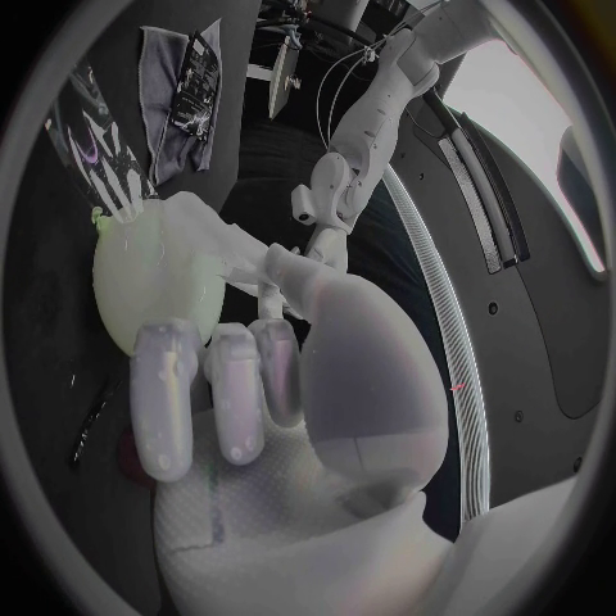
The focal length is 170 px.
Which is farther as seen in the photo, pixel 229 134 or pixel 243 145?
pixel 243 145

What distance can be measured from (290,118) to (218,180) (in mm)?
2310

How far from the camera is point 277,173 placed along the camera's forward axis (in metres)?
1.256

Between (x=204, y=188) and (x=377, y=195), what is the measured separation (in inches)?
78.99

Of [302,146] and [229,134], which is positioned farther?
[302,146]

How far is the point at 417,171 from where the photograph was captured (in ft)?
5.158

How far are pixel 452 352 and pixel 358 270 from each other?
3.353 ft

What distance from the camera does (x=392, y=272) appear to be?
1289 millimetres

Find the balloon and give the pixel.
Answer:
[153, 284]

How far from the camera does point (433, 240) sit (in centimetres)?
141.1

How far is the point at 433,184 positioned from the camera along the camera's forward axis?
4.514 ft

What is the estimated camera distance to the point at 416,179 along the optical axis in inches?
63.11

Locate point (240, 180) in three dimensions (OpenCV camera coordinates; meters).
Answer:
(-0.455, -0.737, 1.072)

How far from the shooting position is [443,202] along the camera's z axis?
1274 millimetres

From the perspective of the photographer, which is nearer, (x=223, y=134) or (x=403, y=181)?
(x=223, y=134)

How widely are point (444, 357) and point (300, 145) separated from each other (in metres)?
2.292

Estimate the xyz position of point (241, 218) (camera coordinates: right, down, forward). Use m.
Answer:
(-0.364, -0.420, 0.932)

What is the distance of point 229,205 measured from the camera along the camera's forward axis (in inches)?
37.09
